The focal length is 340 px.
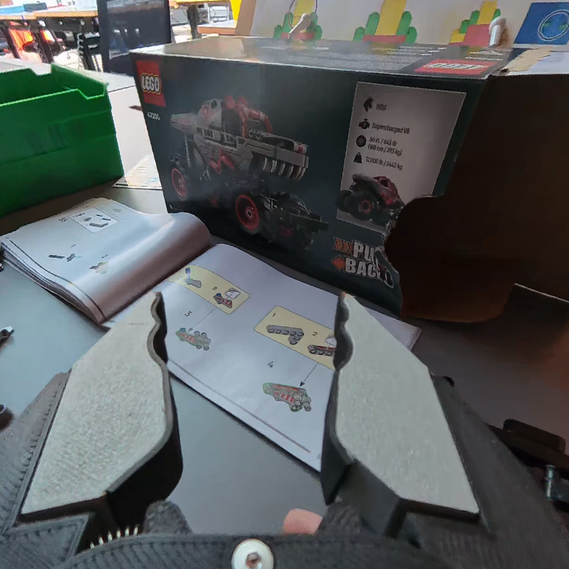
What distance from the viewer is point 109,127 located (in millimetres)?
412

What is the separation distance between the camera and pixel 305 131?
229mm

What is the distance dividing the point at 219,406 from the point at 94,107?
376mm

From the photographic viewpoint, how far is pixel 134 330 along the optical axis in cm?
10.1

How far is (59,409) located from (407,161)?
0.20 meters

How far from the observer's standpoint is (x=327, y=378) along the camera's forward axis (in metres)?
0.21

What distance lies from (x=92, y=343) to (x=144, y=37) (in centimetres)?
166.3

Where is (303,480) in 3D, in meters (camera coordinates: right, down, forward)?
(0.009, 0.099, 0.163)

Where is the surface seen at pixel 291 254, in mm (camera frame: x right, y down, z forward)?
(4, -22, 292)

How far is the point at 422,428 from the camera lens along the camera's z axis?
0.08 m

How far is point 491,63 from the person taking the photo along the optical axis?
0.633ft

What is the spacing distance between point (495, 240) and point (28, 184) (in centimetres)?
46.6

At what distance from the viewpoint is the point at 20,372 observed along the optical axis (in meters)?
0.21

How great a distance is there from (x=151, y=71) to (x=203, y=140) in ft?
0.21

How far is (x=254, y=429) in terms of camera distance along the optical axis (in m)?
0.18

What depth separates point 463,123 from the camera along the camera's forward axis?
18.0 centimetres

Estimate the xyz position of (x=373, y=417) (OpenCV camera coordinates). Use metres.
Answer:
(0.020, 0.031, 0.077)

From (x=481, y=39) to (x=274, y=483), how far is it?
338 mm
